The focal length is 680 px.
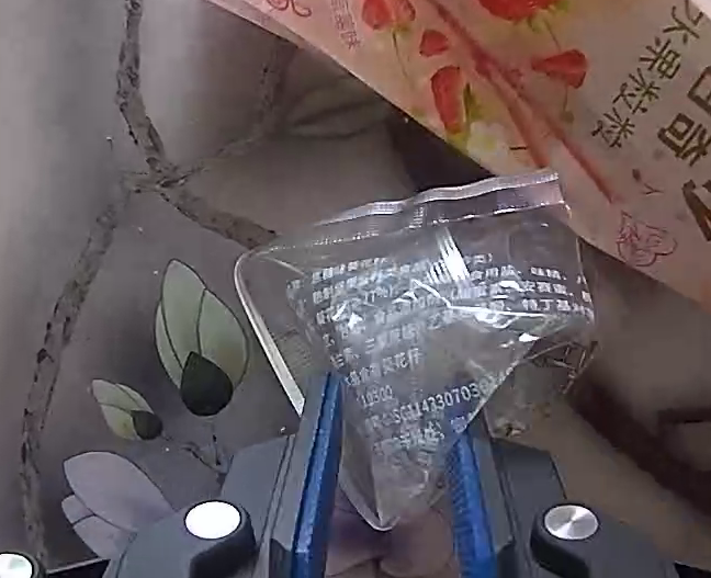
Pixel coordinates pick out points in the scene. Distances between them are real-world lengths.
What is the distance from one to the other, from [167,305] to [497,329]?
0.076 meters

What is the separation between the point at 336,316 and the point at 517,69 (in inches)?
2.36

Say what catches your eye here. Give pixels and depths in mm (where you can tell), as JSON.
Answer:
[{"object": "crumpled clear plastic wrapper", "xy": [426, 325]}, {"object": "strawberry Pocky box", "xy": [503, 7], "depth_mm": 119}]

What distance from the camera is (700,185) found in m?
0.120

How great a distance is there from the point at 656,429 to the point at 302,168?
11.3 cm

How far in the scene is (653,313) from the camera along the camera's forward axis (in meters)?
0.167

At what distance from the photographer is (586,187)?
0.136 meters

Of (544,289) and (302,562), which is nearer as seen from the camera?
(302,562)

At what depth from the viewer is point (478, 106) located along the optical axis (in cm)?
13.6

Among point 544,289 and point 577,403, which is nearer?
point 544,289

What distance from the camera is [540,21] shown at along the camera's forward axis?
0.385 ft

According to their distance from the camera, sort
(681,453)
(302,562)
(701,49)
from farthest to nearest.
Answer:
(681,453) → (701,49) → (302,562)

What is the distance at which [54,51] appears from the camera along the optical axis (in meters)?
0.153

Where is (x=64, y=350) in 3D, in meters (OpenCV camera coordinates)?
(-0.067, 0.015, 0.145)

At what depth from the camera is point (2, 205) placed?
0.481 ft

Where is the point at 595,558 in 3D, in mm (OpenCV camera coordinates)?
(27, 32, 71)

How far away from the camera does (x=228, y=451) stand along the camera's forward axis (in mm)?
148

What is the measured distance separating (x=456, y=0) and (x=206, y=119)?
67mm
